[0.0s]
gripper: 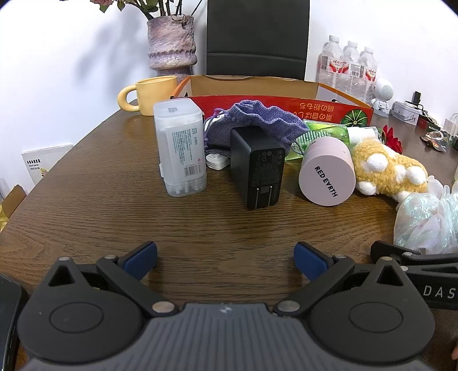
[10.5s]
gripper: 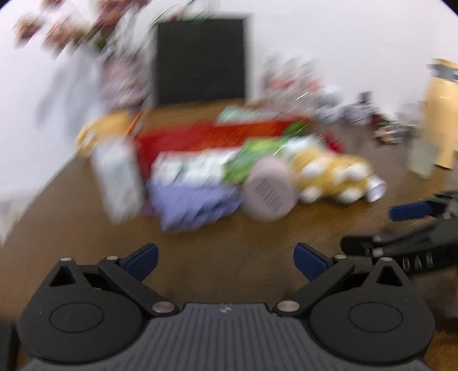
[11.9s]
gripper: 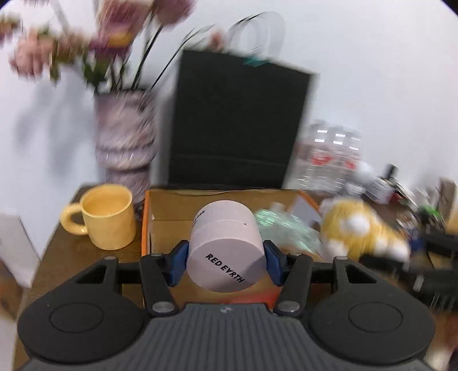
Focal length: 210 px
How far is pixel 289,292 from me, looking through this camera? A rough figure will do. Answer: 7 centimeters.
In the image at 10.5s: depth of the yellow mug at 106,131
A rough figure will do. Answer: The depth is 40 centimeters.
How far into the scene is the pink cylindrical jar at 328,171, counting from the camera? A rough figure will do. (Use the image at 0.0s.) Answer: The depth is 18 centimeters.
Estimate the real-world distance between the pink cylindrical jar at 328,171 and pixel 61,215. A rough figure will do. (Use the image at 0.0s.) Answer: I get 28 centimeters.
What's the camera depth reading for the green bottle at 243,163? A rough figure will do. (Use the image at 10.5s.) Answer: Around 28 centimeters.
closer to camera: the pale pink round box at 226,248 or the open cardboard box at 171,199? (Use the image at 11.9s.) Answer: Closer: the pale pink round box
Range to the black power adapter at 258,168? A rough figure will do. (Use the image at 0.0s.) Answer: 17 centimeters, roughly.
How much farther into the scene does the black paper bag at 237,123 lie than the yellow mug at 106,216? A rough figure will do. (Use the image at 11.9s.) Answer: About 9 centimeters.
